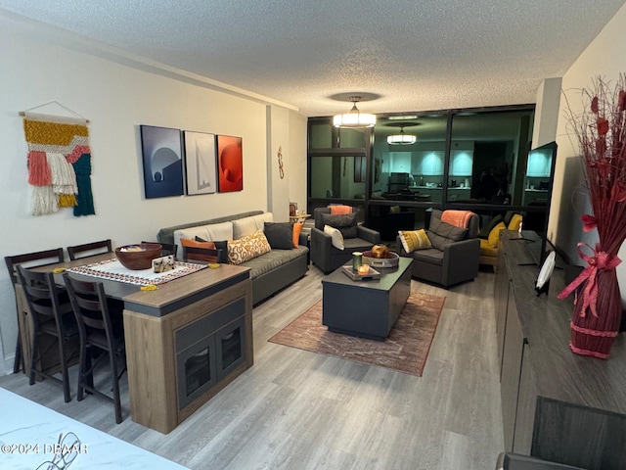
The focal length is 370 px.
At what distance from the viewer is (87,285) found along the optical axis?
86.0 inches

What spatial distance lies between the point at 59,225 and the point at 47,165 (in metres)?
0.49

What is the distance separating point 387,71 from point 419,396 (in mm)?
3040

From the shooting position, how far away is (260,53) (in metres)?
3.25

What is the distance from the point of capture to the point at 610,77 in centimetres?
240

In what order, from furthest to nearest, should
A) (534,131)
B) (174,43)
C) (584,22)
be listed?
(534,131)
(174,43)
(584,22)

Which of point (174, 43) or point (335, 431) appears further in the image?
point (174, 43)

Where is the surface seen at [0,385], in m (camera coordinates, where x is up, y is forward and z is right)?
(-1.06, 2.63, -2.20)

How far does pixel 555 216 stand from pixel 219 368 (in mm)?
3468

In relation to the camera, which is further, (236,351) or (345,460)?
(236,351)

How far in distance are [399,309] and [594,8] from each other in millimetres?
2762

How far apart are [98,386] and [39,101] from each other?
2.21 meters

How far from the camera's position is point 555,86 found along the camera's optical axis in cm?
411

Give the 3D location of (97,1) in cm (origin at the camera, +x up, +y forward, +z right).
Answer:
(143, 229, -132)

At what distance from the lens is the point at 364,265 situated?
3.74 m

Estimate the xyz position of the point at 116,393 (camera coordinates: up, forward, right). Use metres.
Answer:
(-0.97, 2.29, -1.20)

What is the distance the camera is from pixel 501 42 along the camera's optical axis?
116 inches

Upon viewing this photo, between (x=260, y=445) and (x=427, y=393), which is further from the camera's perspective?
(x=427, y=393)

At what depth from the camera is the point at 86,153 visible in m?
3.24

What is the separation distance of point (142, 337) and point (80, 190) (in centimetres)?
175

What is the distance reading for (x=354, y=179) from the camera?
7.14 meters

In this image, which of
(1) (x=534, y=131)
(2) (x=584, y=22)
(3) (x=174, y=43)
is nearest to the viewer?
(2) (x=584, y=22)

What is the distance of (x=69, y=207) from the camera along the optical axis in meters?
3.15
